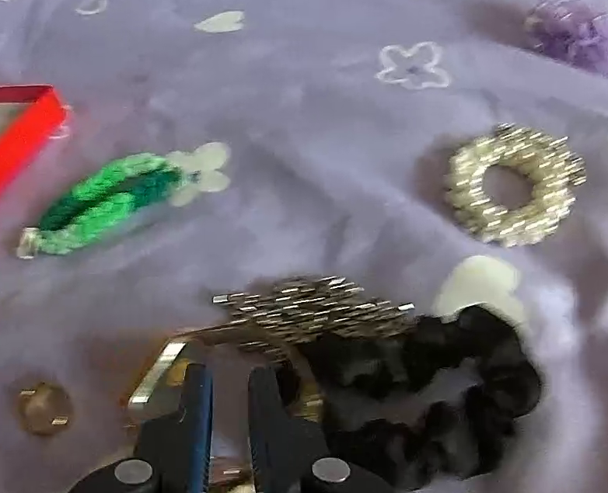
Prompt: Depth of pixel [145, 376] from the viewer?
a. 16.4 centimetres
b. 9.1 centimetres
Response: a

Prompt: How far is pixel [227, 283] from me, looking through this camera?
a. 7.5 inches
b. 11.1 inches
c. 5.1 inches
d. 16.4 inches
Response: a

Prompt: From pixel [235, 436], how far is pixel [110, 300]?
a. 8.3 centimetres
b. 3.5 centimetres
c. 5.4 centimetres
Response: a

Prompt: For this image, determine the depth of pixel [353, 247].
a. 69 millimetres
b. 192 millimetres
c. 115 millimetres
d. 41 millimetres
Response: b

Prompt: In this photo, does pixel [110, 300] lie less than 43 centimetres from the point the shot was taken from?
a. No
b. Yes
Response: b

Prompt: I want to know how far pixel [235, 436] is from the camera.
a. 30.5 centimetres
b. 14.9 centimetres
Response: b

